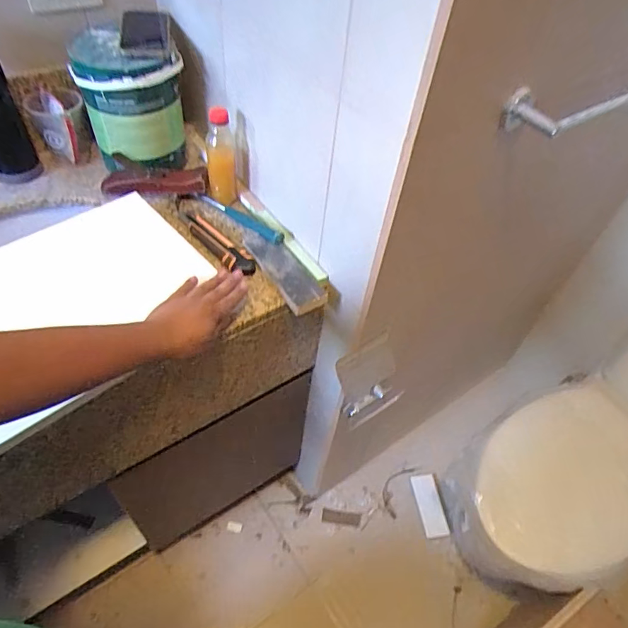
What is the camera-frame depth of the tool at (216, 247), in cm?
83.8
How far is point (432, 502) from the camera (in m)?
1.43
